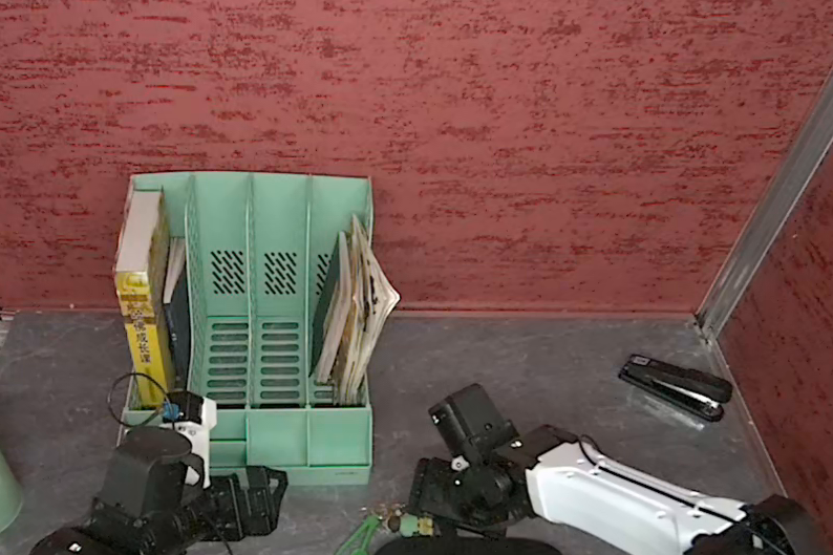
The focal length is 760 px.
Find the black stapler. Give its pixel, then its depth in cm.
(708, 395), 109.1 cm
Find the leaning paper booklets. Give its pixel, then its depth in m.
(365, 300), 0.949 m
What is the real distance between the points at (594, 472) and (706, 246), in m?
0.716
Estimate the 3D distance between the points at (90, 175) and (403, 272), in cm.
48.6
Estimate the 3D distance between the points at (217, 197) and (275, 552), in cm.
48.7
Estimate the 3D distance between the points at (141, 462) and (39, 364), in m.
0.649
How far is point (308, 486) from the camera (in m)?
1.025
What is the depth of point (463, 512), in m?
0.830
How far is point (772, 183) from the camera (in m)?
1.067
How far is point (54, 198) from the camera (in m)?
1.098
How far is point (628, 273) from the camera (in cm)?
121.2
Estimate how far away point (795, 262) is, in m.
1.071
